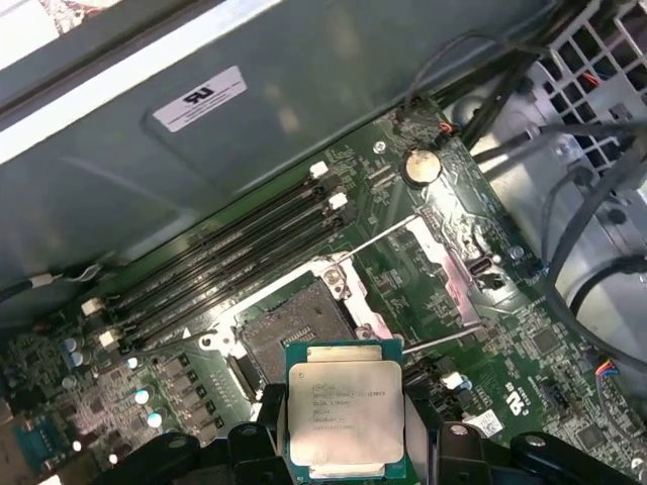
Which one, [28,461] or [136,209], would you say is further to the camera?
[28,461]

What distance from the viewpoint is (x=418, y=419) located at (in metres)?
0.126

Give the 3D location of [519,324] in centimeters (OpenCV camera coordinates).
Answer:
(11.4, 4.5, 23.0)

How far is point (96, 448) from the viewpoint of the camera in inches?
9.03

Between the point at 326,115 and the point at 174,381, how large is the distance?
0.167 m

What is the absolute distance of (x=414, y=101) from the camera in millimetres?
234

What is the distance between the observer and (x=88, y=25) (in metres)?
0.089

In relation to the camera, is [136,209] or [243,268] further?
[243,268]

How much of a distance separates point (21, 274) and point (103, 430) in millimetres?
108

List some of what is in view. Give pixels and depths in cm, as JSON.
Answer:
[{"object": "cpu cover", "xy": [445, 265], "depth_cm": 23.3}]

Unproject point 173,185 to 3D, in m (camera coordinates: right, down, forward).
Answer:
(-0.065, -0.027, 0.177)

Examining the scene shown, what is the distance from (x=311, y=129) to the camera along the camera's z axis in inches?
8.25

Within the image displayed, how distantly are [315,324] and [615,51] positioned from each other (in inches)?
8.01

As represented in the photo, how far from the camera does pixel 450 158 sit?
0.783 feet

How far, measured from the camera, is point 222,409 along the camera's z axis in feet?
0.753

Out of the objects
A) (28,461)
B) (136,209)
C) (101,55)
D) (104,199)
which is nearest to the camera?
(101,55)

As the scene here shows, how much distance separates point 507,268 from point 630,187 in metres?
0.085

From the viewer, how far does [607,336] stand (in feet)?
0.792
